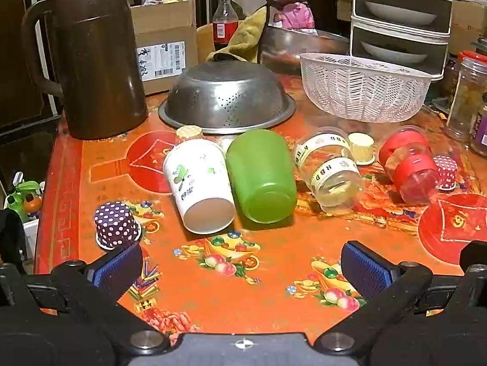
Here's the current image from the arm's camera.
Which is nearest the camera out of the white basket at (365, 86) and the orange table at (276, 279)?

orange table

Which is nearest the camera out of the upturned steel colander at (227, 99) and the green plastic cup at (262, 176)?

green plastic cup

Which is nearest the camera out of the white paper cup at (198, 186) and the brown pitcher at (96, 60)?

white paper cup

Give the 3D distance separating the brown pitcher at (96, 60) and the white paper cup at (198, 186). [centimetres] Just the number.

31.3

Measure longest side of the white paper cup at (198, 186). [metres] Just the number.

0.100

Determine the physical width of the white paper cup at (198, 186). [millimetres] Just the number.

58

